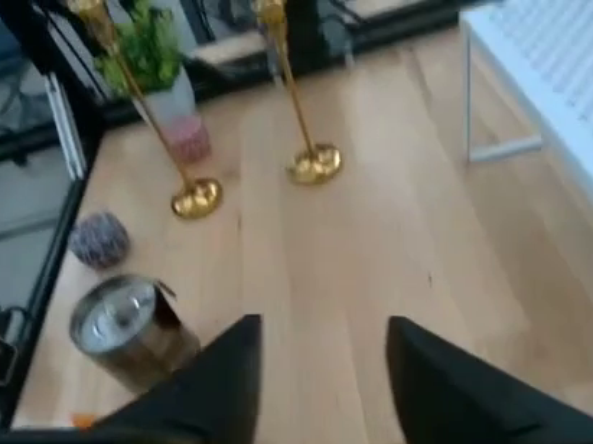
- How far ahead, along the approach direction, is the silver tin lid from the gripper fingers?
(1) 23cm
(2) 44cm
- 1
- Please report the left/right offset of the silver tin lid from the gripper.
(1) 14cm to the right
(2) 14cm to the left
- 2
